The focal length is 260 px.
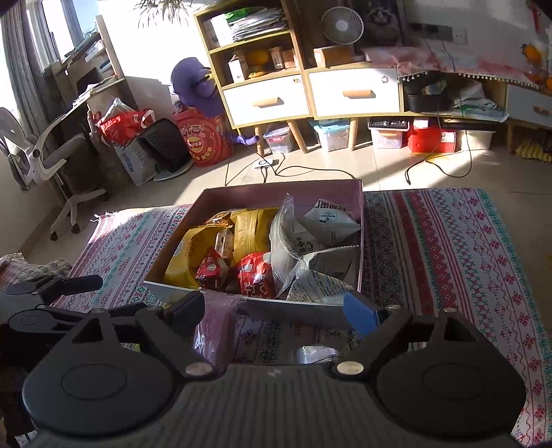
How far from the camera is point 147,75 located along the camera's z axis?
125.6cm

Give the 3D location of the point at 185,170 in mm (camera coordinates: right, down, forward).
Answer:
(-508, -368, 1387)

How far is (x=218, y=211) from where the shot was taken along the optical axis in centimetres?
42.7

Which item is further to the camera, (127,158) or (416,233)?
(127,158)

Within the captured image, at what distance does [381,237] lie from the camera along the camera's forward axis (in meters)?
0.31

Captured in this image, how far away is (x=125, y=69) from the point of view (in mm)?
1235

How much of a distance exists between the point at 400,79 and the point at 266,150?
74.5 cm

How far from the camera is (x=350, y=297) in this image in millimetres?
120

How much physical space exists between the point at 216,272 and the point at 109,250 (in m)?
0.33

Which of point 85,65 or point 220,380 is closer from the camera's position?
point 220,380

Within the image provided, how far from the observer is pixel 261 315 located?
253mm

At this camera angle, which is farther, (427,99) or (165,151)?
(165,151)

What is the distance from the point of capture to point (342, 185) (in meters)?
0.35

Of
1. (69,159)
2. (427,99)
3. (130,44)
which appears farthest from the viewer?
(69,159)

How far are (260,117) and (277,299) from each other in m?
1.04

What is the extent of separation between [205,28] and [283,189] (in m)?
0.99

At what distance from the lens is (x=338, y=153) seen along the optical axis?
1133 mm

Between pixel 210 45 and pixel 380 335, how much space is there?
4.011ft

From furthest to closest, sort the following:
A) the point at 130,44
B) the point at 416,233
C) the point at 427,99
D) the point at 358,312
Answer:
the point at 130,44
the point at 427,99
the point at 416,233
the point at 358,312

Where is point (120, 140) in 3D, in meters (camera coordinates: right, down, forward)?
(-0.921, -0.565, 1.276)

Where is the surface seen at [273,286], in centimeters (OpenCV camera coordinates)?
(0.0, 5.1, 25.2)

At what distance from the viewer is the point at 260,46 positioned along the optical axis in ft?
3.17

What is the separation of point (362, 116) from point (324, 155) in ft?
0.87
